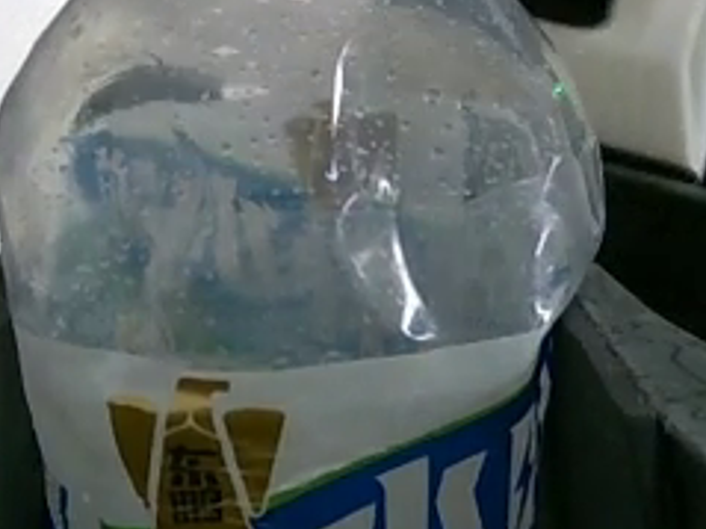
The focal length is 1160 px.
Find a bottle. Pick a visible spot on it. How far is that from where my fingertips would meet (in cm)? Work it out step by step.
Where the fingertips would meet: pixel (302, 243), depth ~ 14.9 cm
Bottle: pixel (296, 175), depth ~ 9.5 cm
Forward = object depth - fingertip depth = 9.5 - 14.9 = -5.4 cm
Right of the fingertips ~ 0.2 cm
Down from the fingertips ~ -1.1 cm
Total distance = sqrt(forward**2 + right**2 + down**2) = sqrt((-5.4)**2 + 0.2**2 + (-1.1)**2) = 5.5 cm
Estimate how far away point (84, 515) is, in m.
0.101
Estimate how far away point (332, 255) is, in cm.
9.4
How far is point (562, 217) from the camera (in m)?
0.107
